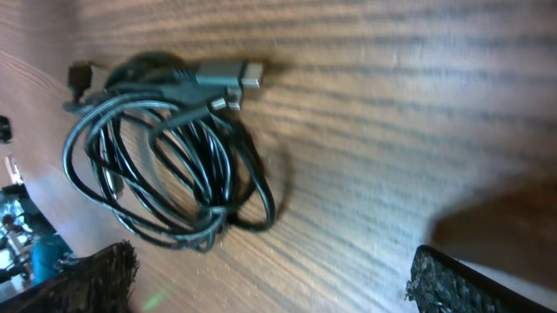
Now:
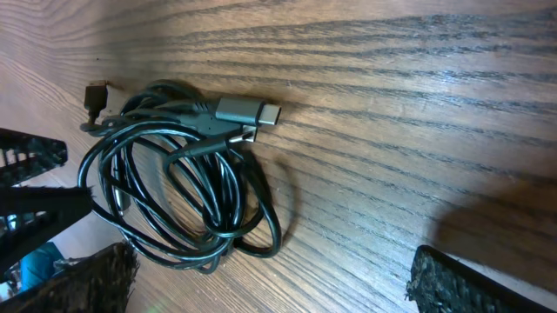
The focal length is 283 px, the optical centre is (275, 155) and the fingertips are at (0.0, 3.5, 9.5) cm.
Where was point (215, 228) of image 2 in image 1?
[207, 204]
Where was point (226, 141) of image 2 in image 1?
[208, 105]
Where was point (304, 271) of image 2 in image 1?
[301, 244]
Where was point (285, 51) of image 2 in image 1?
[269, 7]
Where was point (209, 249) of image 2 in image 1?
[203, 227]
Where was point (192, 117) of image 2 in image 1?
[174, 87]
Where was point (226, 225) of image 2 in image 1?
[218, 200]
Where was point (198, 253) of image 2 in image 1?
[193, 231]
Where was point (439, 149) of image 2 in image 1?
[438, 100]
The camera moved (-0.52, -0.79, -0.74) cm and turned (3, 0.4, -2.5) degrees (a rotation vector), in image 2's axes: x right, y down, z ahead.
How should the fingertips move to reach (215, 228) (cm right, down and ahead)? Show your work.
In image 1: (207, 204)
Lens distortion: small
Without the rotation = (207, 204) rotated by (-3, -0.4, 2.5) degrees = (202, 216)
Parallax in x = 202 - 215 = -13 px
Pixels from centre = 202 - 275 = -73 px
Depth = (focal length * move right - pixels from centre * move ahead) / parallax = (283 * (-0.52) - (-73) * (-0.74)) / (-13) = (-147.16 - 54.02) / (-13) = -201.18 / (-13) = 15.5 cm
Right of the camera = (x - centre x) * depth / focal length = (215 - 275) * 15.5 / 283 = -3.3 cm
Down from the camera = (y - centre y) * depth / focal length = (228 - 155) * 15.5 / 283 = 4.0 cm
Offset = (right, down, depth) - fingertips = (-3.3, 4.0, 15.5) - (0.0, 3.5, 9.5) = (-3.3, 0.5, 6.0) cm
Would the fingertips close on that exact spot? no
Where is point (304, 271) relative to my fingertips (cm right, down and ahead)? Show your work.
In image 1: (301, 244)
Lens distortion: small
Without the rotation = (301, 244) rotated by (-3, -0.4, 2.5) degrees = (295, 262)
Parallax in x = 295 - 304 = -9 px, too small to triangulate
Estimated depth ≈ 14.6 cm
Right of the camera = (x - centre x) * depth / focal length = (304 - 275) * 14.6 / 283 = 1.5 cm
Down from the camera = (y - centre y) * depth / focal length = (271 - 155) * 14.6 / 283 = 6.0 cm
Offset = (right, down, depth) - fingertips = (1.5, 6.0, 14.6) - (0.0, 3.5, 9.5) = (1.5, 2.5, 5.1) cm
Would the fingertips close on that exact spot? no
